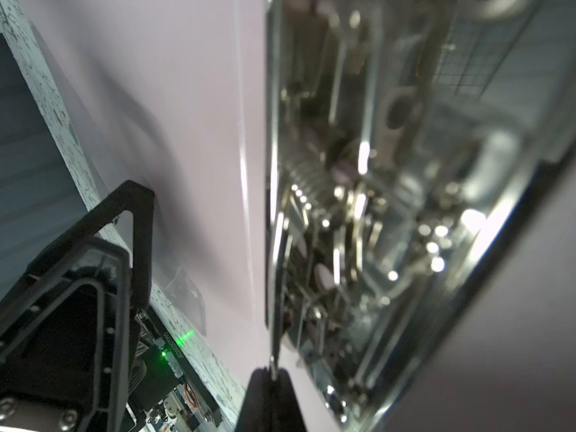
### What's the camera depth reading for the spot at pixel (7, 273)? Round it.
From the lens, the spot at pixel (7, 273) is about 19 inches away.

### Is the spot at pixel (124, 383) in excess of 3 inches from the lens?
Yes.

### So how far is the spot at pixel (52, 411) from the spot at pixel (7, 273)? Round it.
The spot at pixel (7, 273) lies at a distance from the spot at pixel (52, 411) of about 21 inches.

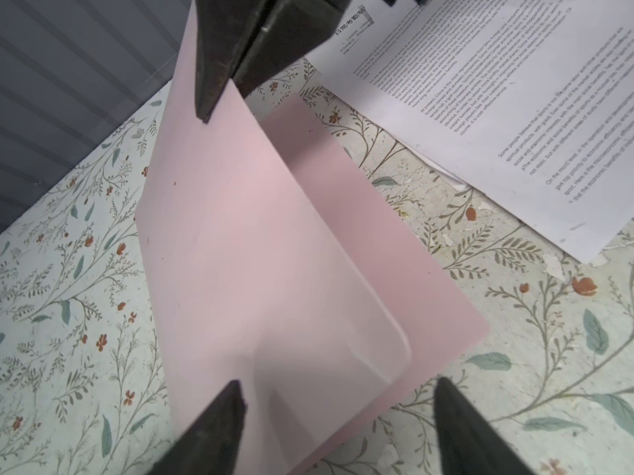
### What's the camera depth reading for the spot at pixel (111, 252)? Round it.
From the lens, the spot at pixel (111, 252) is about 15 inches away.

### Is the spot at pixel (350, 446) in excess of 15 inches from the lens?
No.

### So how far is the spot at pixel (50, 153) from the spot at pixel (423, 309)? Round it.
The spot at pixel (423, 309) lies at a distance from the spot at pixel (50, 153) of about 26 inches.

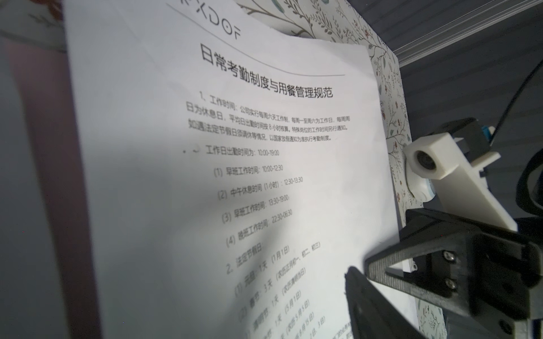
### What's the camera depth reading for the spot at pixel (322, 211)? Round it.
From the lens, the spot at pixel (322, 211) is about 6 inches away.

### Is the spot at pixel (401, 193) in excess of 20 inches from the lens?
No.

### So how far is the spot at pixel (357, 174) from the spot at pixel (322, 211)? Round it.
The spot at pixel (322, 211) lies at a distance from the spot at pixel (357, 174) of about 2 inches.

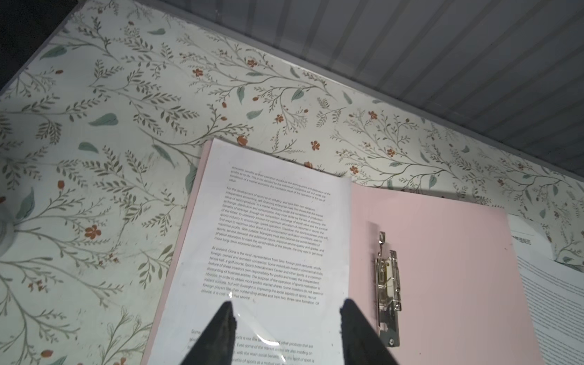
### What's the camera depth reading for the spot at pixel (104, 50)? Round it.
From the lens, the spot at pixel (104, 50) is about 13 inches away.

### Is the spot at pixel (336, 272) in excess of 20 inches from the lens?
No.

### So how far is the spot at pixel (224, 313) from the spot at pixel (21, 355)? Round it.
The spot at pixel (21, 355) lies at a distance from the spot at pixel (224, 313) of about 10 inches.

